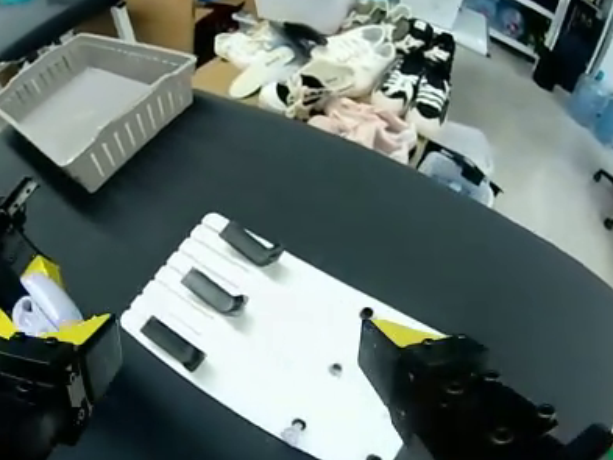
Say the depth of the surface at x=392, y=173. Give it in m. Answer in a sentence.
The surface at x=392, y=173 sits about 0.415 metres away.
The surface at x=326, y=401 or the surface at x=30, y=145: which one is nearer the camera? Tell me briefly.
Going with the surface at x=326, y=401.
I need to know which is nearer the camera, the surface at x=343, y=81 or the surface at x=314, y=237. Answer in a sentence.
That's the surface at x=314, y=237.
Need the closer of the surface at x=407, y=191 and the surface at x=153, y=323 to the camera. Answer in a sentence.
The surface at x=153, y=323 is closer to the camera.
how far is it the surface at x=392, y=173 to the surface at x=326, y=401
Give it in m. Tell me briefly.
Somewhere around 0.282 metres.
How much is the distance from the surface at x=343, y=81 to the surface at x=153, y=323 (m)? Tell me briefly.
Around 0.743 metres, point to point.
